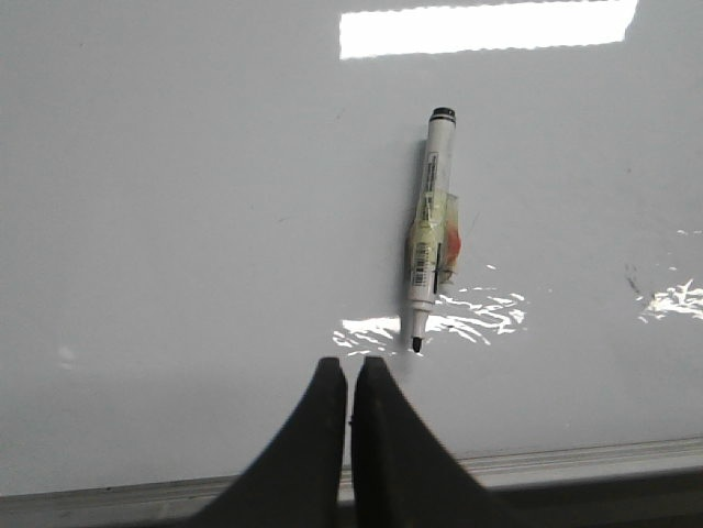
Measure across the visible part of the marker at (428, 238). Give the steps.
Real size ≈ 13.6 cm
Edge pixels: (415, 351), (444, 107)
Size in pixels = √((444 - 415)² + (351 - 107)²) = 246 px
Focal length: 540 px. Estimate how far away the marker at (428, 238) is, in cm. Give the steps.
Depth = focal length · real size / size in pixels = 540 · 13.6 / 246 = 29.9 cm
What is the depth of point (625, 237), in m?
0.33
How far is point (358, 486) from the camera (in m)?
0.10
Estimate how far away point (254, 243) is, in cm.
30.6
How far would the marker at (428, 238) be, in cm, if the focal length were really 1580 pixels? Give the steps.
Depth = focal length · real size / size in pixels = 1580 · 13.6 / 246 = 87.3 cm
